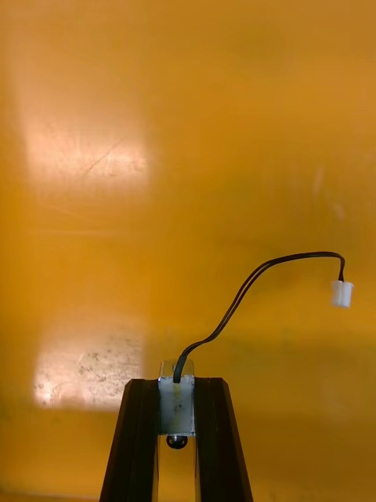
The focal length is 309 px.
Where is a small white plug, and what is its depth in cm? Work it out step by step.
Pixel: (341, 293)
Edges: (339, 307), (343, 282)
Size in the image = sqrt((343 - 339)^2 + (307 - 282)^2) = 25 px
Physical size: about 1.0 cm
Depth = focal length * physical size / size in the image = 309 * 1.0 / 25 = 12.4 cm
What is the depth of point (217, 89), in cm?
10.5
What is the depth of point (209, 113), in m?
0.107
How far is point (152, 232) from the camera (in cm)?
11.7
